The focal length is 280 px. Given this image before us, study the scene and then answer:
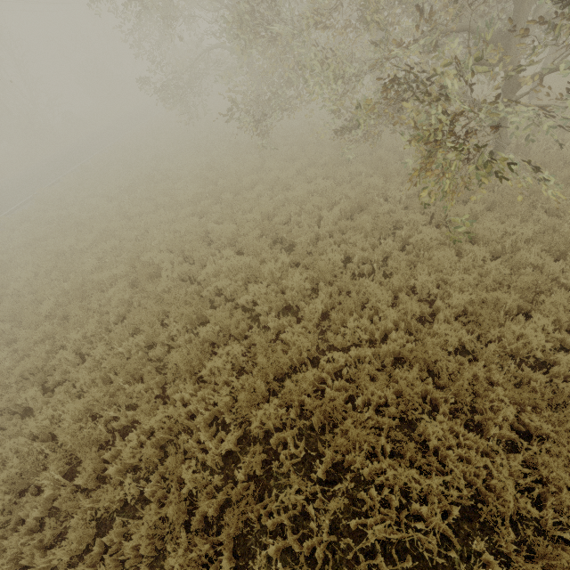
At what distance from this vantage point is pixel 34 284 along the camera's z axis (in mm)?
9875

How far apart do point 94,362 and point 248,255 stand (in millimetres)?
4919

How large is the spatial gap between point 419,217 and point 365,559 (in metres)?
7.14

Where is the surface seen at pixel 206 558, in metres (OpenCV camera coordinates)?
(-1.12, 3.91, 4.07)

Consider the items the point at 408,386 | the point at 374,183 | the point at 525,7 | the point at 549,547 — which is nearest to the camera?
the point at 549,547

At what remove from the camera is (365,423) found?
4398 mm

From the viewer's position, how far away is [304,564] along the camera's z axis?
148 inches

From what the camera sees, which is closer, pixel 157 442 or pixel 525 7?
pixel 157 442

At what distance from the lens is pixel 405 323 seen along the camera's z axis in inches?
234

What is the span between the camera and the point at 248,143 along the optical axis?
15.8 metres

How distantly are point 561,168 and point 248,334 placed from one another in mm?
9845

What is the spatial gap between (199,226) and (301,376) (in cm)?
742

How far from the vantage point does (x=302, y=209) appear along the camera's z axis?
385 inches

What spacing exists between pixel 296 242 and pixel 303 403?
4.83 metres

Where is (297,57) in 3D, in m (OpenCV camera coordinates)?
(0.40, -6.99, 8.76)

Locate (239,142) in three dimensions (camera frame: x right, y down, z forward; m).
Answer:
(-2.73, -8.51, 16.97)

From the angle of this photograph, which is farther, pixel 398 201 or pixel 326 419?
pixel 398 201

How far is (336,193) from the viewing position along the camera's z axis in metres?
9.78

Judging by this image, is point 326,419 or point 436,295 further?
point 436,295

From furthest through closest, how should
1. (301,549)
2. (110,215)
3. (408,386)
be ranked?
(110,215), (408,386), (301,549)

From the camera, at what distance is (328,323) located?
6.39m

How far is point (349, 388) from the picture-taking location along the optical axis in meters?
5.24
